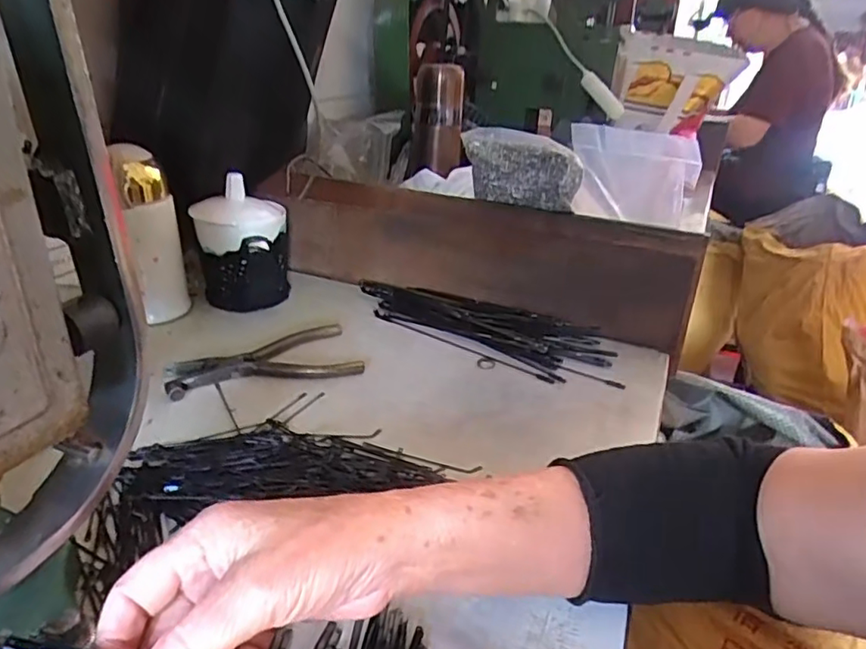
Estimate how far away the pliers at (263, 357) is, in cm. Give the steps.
Edges: (165, 389), (363, 360)
Real size across the view ≈ 17.5 cm
Size in pixels = √((363 − 165)² + (389 − 360)²) = 200 px
Focal length ≈ 590 px
Depth = focal length × real size / size in pixels = 590 × 17.5 / 200 = 51.6 cm
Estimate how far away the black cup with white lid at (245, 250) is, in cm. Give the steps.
Edges: (235, 171), (235, 312)
Real size across the view ≈ 14.2 cm
Size in pixels = 312 − 171 = 141 px
Depth = focal length × real size / size in pixels = 590 × 14.2 / 141 = 59.4 cm
